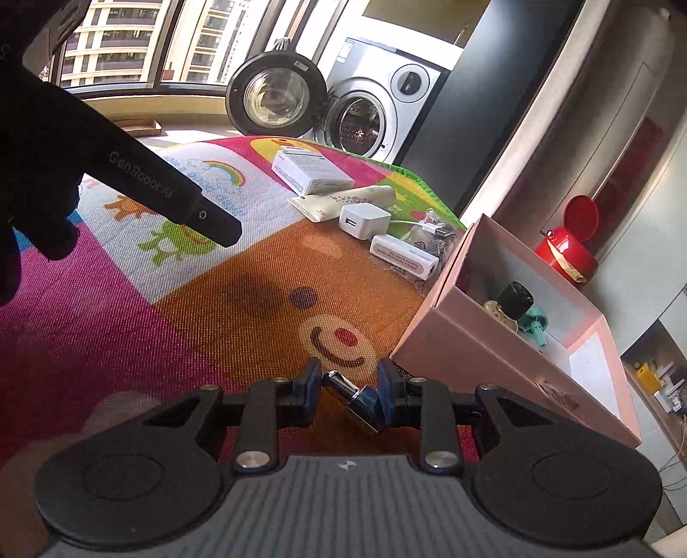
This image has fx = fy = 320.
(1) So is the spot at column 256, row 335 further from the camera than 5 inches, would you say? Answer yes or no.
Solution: yes
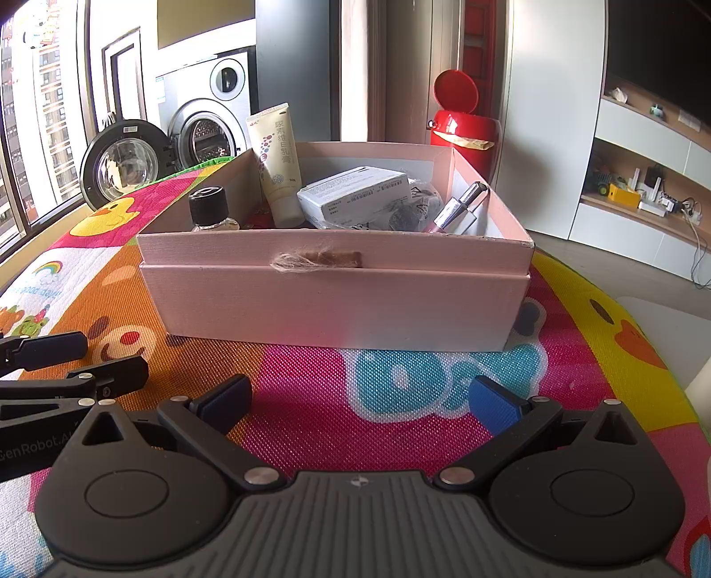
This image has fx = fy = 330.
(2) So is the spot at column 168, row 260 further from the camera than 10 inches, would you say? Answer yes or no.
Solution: no
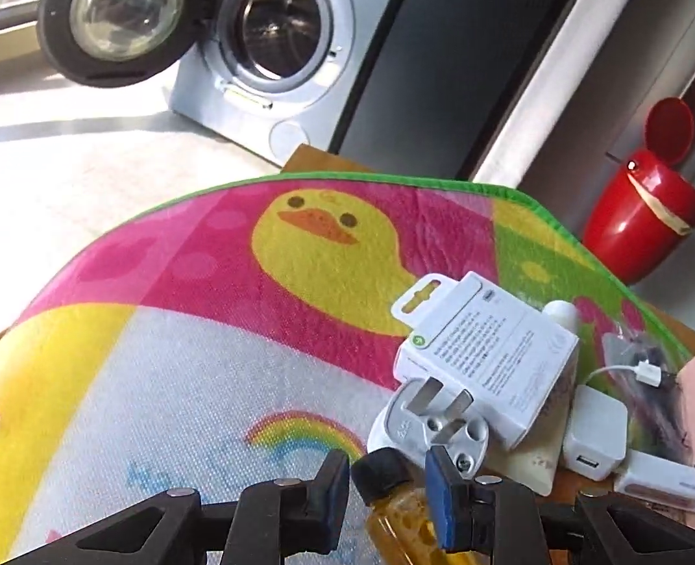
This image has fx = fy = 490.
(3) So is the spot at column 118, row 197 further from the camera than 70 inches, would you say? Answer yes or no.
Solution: no
